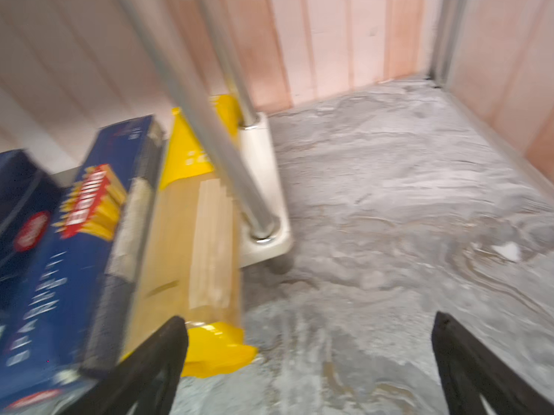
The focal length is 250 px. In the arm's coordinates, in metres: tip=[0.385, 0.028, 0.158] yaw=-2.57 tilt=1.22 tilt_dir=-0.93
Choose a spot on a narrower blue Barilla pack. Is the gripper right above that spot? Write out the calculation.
Narrower blue Barilla pack: at (32, 370)
Spot straight below the gripper: (345, 388)
Error right in the picture ≈ -0.172 m
Error up in the picture ≈ -0.003 m
Picture right, in the arm's axes = (cos(yaw), sin(yaw)) = (cos(-2.57), sin(-2.57)) = (-0.841, -0.541)
Picture up, in the arm's axes = (-sin(yaw), cos(yaw)) = (0.541, -0.841)
Move = error right · picture right + error up · picture up = -0.172 · (-0.841, -0.541) + (-0.003) · (0.541, -0.841) = (0.143, 0.096) m
Goal = tip + move = (0.385, 0.028) + (0.143, 0.096) = (0.528, 0.124) m
Distance to move = √(0.143² + 0.096²) = 0.172 m
Lined up (within 0.02 m)? 0.172 ≥ 0.02, so no
